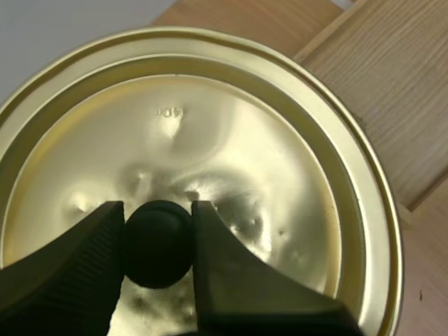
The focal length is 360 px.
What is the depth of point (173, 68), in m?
0.15
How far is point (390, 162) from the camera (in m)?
0.29
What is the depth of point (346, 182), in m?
0.13
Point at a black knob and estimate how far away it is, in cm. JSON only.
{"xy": [158, 252], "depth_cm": 11.7}
